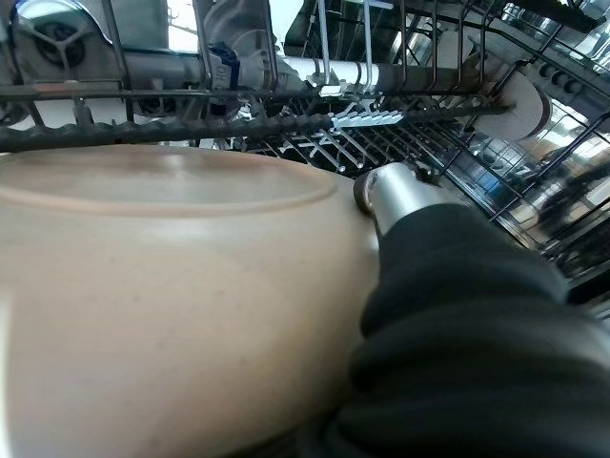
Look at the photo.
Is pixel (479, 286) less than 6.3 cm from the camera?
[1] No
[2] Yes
[2]
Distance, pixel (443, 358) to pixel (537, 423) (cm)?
1.2 cm
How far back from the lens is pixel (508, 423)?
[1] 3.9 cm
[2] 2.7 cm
[1]
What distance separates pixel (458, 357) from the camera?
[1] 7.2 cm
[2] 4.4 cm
[2]
